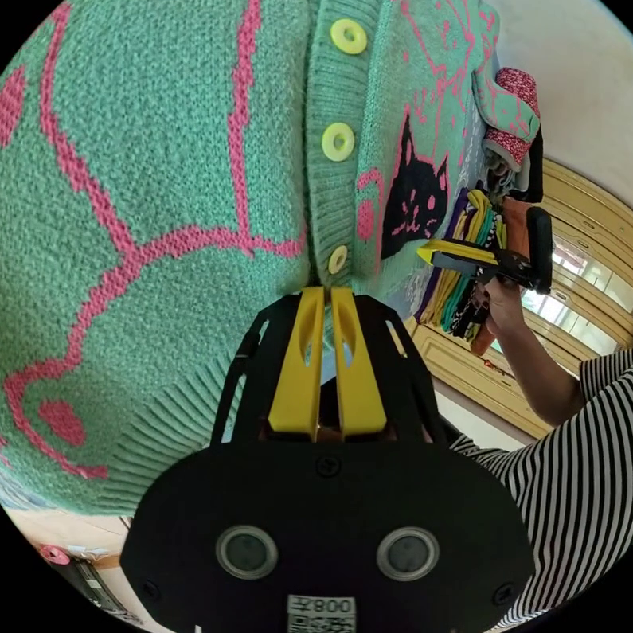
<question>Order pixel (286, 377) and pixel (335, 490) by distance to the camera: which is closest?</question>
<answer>pixel (335, 490)</answer>
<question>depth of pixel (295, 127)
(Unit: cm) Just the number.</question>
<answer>7.8</answer>
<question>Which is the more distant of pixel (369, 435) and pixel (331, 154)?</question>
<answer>pixel (331, 154)</answer>
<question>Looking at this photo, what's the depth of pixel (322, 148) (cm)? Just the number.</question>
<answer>9.4</answer>
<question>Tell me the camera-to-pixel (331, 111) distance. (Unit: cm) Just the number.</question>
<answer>8.3</answer>
